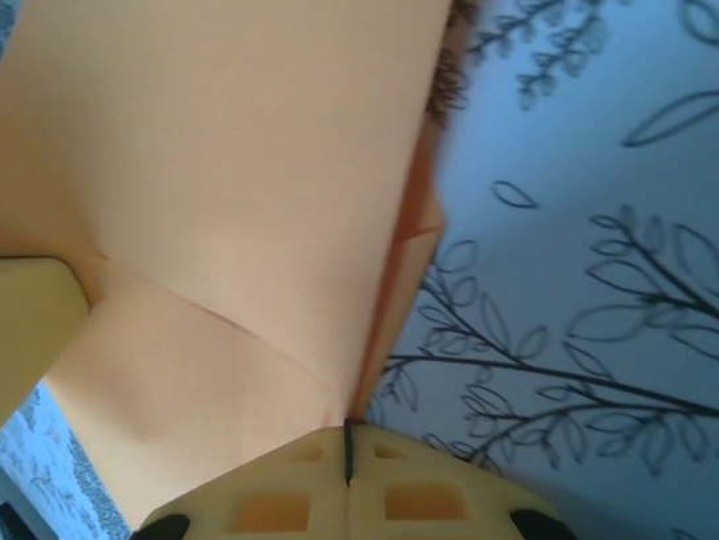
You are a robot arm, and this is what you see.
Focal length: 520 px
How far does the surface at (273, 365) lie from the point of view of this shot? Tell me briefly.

The camera depth at the surface at (273, 365) is 97 mm.

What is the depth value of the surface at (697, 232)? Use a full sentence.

Relative to the camera, the surface at (697, 232) sits at a depth of 51 mm.

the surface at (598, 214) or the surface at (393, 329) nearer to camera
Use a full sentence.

The surface at (598, 214) and the surface at (393, 329) differ in depth, and the closer of them is the surface at (598, 214).

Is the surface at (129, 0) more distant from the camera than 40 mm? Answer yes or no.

Yes.

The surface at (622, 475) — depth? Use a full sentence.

Measured from the camera, the surface at (622, 475) is 64 mm away.

